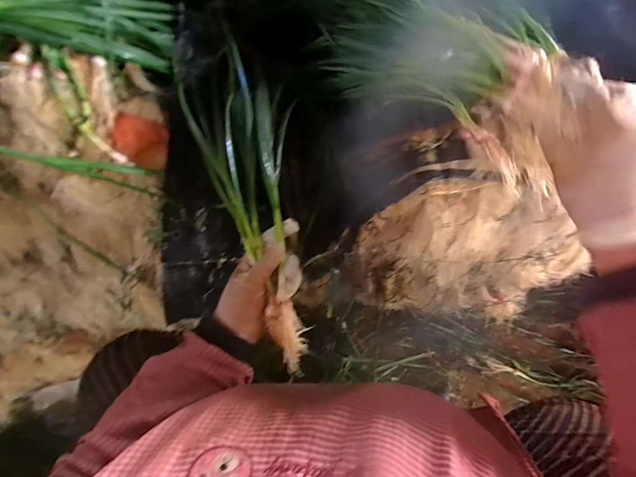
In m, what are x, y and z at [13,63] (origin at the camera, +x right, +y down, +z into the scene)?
(-0.348, -0.201, 0.360)

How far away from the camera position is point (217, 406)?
11.63 inches

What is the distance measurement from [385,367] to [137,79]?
780mm

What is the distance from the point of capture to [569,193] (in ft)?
0.94

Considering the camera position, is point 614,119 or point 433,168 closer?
point 614,119

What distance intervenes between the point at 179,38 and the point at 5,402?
2.560 ft

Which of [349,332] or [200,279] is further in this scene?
[349,332]

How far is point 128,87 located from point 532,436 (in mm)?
774

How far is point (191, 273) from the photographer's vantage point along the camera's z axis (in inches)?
19.26

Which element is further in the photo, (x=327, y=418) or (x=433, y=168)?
(x=433, y=168)

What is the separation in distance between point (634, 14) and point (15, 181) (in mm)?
890

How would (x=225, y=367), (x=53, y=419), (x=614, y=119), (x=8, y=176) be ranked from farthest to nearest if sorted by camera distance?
1. (x=53, y=419)
2. (x=8, y=176)
3. (x=225, y=367)
4. (x=614, y=119)

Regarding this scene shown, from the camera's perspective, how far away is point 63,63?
0.38 m

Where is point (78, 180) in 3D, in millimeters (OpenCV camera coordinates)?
(-311, -75, 410)

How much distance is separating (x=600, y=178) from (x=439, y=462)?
266 mm

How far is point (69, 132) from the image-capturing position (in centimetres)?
38.9

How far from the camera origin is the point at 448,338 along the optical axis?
0.83 m

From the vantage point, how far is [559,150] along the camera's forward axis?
28.8 centimetres

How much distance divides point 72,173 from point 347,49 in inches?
18.40

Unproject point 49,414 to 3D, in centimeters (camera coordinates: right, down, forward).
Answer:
(-59.2, 38.9, 70.4)

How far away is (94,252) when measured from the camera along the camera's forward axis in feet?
1.73

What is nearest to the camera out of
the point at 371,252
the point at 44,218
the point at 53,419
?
the point at 44,218

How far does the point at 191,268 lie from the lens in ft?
1.60
